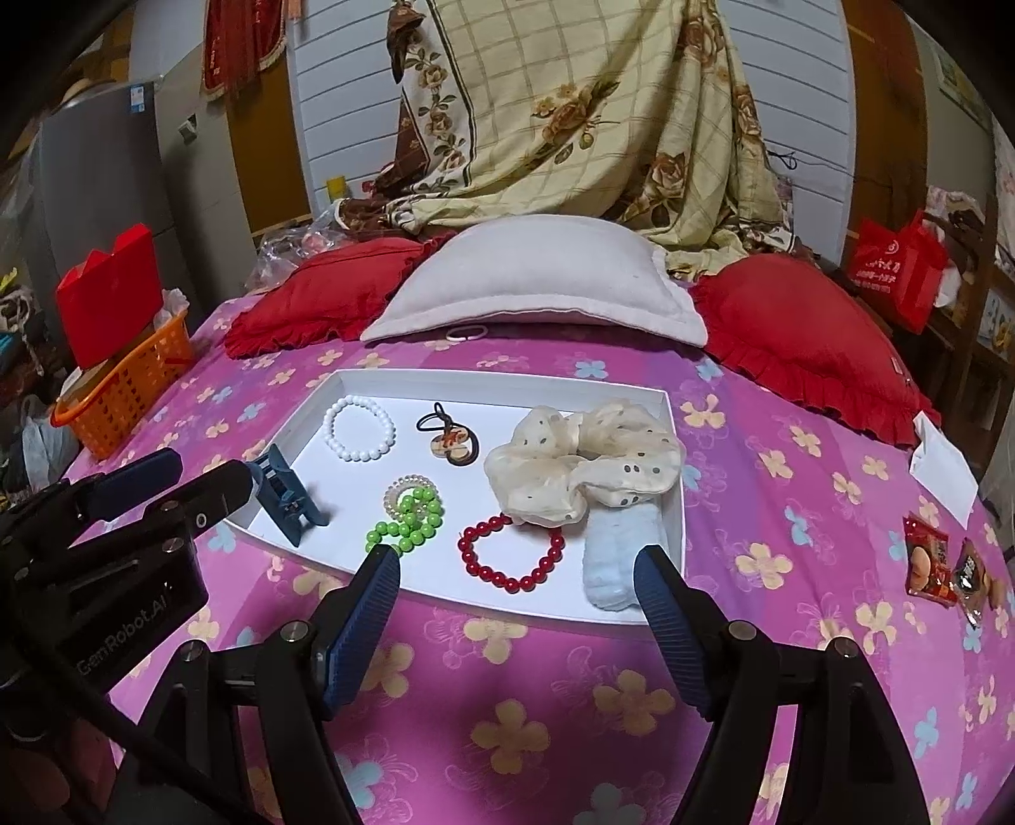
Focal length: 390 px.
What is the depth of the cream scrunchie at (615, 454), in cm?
26.8
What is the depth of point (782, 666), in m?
0.06
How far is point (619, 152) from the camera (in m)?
0.63
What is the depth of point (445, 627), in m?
0.22
